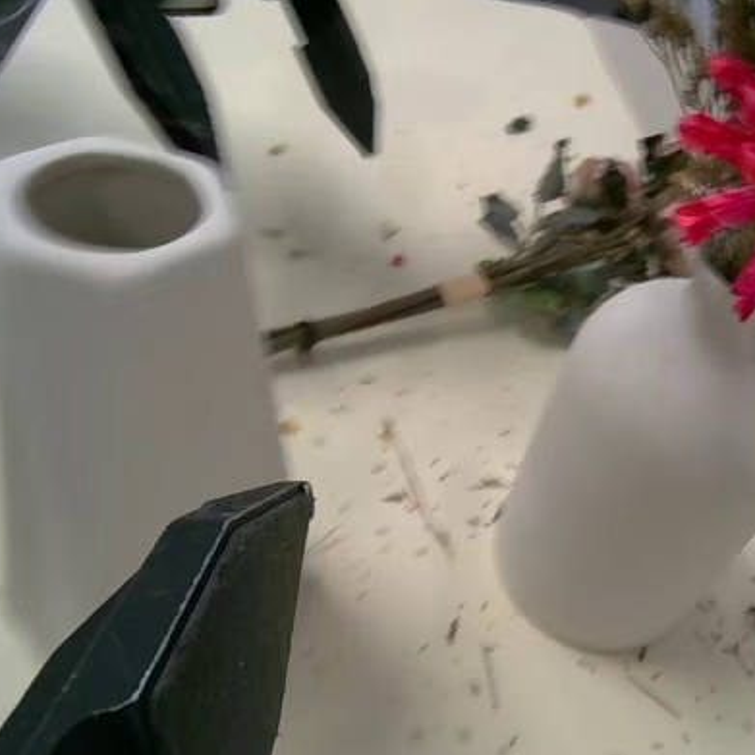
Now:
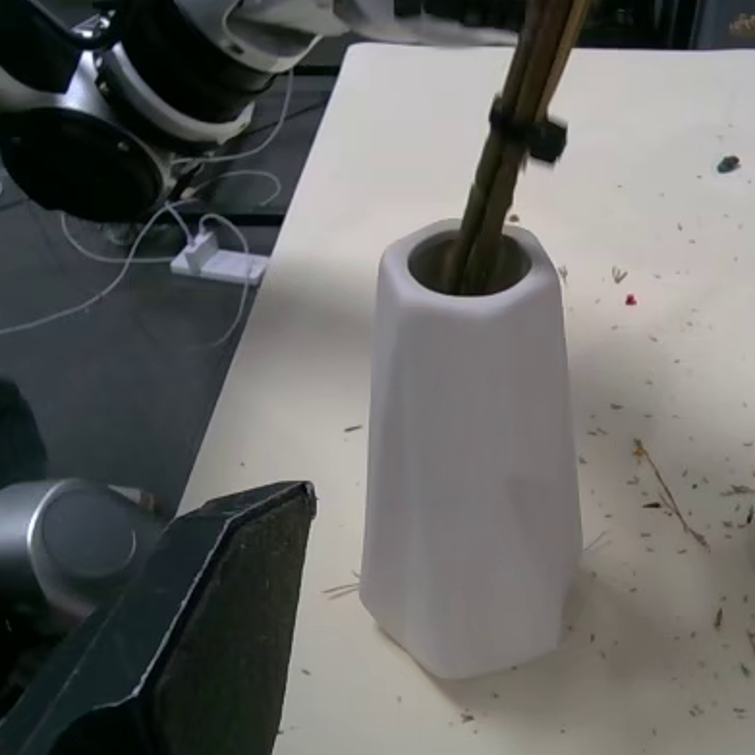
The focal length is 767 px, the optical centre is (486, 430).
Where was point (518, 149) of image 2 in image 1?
moved
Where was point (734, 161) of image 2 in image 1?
[524, 123]
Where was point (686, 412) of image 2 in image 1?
[443, 392]
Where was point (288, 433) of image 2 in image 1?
out of view
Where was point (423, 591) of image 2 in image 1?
[76, 617]
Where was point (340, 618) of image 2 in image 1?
out of view
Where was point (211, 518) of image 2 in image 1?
on the gripper
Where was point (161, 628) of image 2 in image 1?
on the gripper
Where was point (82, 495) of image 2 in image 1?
out of view
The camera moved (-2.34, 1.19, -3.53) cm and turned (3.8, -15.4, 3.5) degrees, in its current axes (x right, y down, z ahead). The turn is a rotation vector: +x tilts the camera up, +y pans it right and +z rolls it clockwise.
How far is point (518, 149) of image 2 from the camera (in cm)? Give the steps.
In image 1: it moved, so can't triangulate
Depth ≈ 16.4 cm
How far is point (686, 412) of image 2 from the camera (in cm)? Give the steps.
In image 1: (443, 392)
Lens distortion: small
With the camera's turn undone = (443, 392) rotated by (-3.8, 15.4, -3.5) degrees = (651, 439)
Disparity in x = 651 - 686 = -35 px
Pixels from centre = 651 - 486 = 165 px
Depth = (focal length × move right - pixels from centre × move ahead) / disparity = (767 × (-2.34) - 165 × (-3.53)) / (-35) = (-1794.78 - (-582.45)) / (-35) = -1212.33 / (-35) = 34.6 cm
